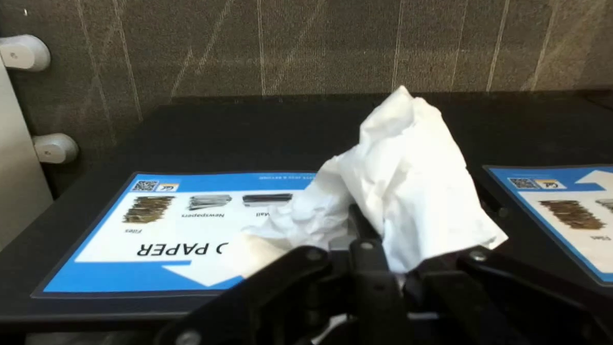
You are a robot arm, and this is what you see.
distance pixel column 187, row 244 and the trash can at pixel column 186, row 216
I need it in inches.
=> 2.1 in
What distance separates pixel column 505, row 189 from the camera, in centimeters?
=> 47.4 cm
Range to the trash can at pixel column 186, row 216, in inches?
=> 16.4 in
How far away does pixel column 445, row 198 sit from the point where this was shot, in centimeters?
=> 13.4 cm
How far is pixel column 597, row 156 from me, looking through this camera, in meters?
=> 0.566 m
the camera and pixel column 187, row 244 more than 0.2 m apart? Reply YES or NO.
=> YES
